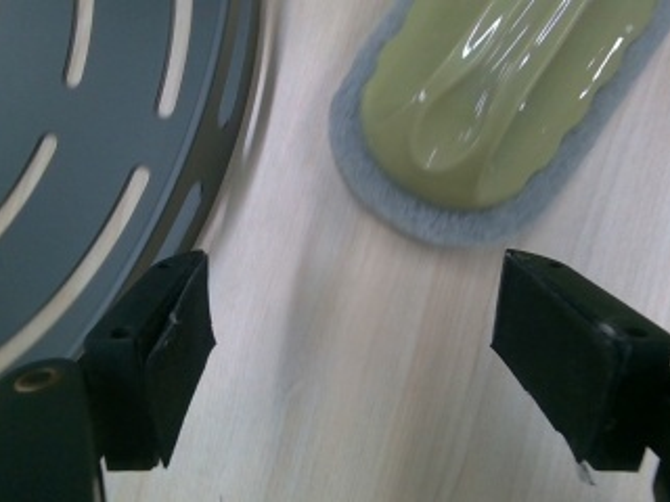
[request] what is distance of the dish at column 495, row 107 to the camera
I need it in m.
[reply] 0.133 m
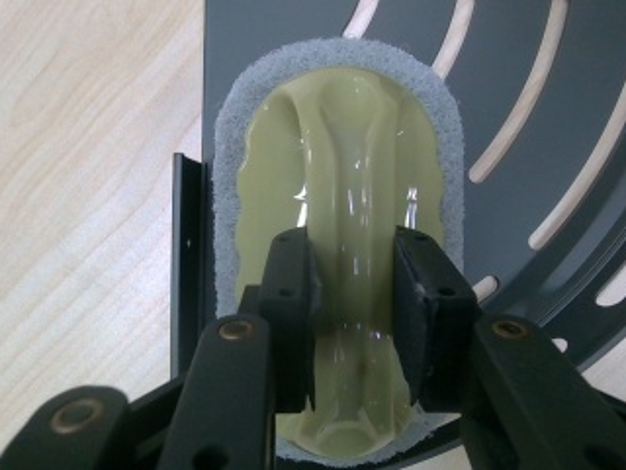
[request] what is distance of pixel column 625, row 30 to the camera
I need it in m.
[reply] 0.183 m
